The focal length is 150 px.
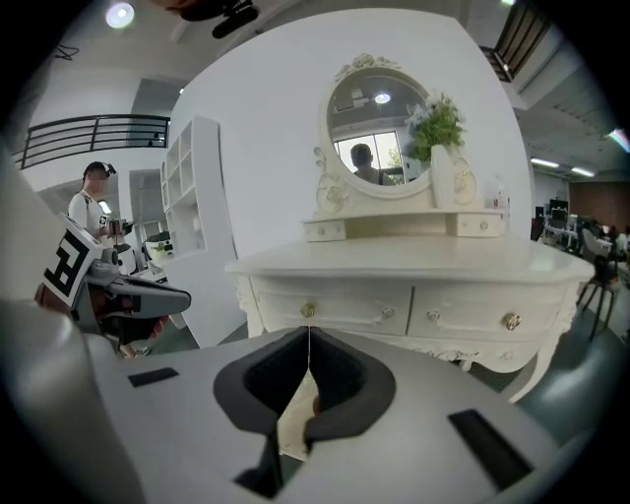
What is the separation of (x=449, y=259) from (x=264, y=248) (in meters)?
0.91

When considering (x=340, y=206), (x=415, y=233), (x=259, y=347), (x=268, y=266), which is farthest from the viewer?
(x=340, y=206)

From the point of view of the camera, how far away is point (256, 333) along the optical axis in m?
0.46

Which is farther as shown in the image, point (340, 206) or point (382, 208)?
point (340, 206)

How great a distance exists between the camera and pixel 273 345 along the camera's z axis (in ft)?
0.27

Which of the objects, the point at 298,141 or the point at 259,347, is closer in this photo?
the point at 259,347

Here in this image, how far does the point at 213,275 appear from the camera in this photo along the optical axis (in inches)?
40.01

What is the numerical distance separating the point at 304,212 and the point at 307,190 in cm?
10.4

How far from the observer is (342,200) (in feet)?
1.95

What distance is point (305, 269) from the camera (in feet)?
0.93

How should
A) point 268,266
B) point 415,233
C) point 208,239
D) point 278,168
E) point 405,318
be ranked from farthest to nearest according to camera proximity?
point 208,239 → point 278,168 → point 415,233 → point 268,266 → point 405,318

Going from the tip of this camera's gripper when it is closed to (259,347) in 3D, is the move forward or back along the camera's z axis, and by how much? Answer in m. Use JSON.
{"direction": "back", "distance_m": 0.031}

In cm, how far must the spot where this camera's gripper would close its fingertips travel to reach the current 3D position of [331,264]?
19.1

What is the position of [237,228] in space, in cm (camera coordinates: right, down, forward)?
(-55.8, -19.5, 105.0)

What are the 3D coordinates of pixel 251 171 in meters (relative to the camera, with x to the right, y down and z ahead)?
(-0.375, -0.519, 0.823)

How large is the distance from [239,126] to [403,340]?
1371 mm

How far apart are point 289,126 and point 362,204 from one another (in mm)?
541

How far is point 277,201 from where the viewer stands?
775 millimetres

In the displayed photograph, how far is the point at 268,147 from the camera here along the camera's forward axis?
707 mm

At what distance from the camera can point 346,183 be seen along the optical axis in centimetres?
56.8

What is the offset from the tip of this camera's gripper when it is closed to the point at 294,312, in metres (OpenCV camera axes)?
(-0.032, 0.082, 0.226)

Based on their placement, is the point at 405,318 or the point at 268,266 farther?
the point at 268,266

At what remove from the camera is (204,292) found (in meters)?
0.95

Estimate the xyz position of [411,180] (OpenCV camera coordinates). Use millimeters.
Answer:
(379, -280, 465)

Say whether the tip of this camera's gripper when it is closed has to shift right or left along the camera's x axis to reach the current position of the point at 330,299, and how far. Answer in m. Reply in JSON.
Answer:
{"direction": "right", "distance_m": 0.045}

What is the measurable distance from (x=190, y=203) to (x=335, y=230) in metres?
1.56

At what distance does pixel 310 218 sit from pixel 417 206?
457 mm
